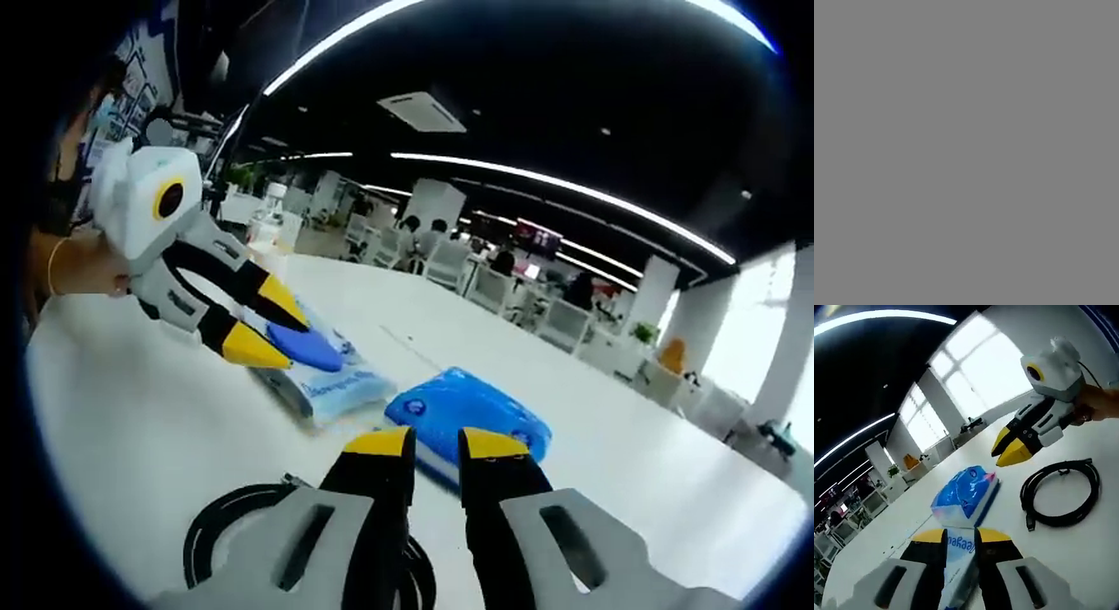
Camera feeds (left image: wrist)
Give the 3D distance separating the surface at x=448, y=270 and the blue pack @ x=468, y=413.
2880mm
Is the blue pack @ x=468, y=413 further back in the scene than the surface at x=423, y=289?
no
Farther one, the surface at x=373, y=242 or the surface at x=326, y=450?
the surface at x=373, y=242
Compute the depth of the surface at x=505, y=351 in camera coordinates.
612mm
Quick one: depth of the surface at x=448, y=270?
3030mm
